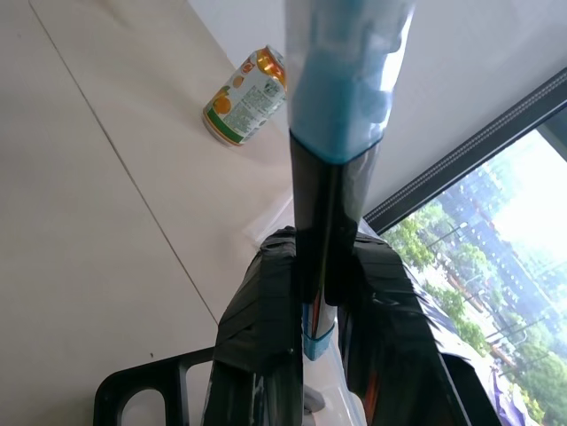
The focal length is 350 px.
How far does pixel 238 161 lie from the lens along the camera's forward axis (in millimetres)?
398

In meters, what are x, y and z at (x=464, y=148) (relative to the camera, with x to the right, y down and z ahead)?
(0.405, -0.141, 0.760)

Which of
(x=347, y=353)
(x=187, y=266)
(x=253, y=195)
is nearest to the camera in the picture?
(x=347, y=353)

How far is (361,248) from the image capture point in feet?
0.250

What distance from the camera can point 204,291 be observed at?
0.230 metres

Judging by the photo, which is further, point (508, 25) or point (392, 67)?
point (508, 25)

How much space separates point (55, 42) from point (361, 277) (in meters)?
0.337

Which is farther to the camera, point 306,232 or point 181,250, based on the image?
point 181,250

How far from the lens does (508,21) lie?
641 millimetres

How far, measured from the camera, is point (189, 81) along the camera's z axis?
442 mm

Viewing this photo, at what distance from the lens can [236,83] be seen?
37.0 centimetres

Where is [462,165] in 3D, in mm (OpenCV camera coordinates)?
(407, -105, 770)

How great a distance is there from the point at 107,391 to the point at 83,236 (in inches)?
3.42

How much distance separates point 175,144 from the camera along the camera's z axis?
1.068 ft

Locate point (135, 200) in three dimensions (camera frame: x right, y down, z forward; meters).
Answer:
(-0.099, -0.009, 0.239)

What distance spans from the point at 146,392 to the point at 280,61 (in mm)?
325

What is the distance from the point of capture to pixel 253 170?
411mm

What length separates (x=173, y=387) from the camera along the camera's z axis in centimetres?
14.0

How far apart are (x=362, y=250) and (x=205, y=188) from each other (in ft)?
0.823

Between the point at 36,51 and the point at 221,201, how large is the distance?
0.182 metres

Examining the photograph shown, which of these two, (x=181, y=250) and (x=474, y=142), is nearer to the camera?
(x=181, y=250)

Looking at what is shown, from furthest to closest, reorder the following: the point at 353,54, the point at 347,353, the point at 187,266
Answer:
the point at 187,266
the point at 347,353
the point at 353,54

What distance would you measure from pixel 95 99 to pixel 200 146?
4.22 inches
